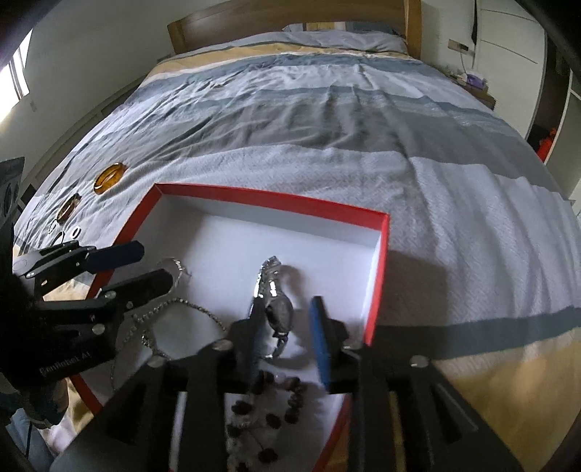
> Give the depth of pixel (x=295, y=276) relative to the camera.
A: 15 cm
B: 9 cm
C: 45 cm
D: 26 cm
A
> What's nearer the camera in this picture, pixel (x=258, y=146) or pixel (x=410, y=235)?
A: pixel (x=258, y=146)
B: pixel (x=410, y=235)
B
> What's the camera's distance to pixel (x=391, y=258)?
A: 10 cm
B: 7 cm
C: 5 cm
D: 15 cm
D
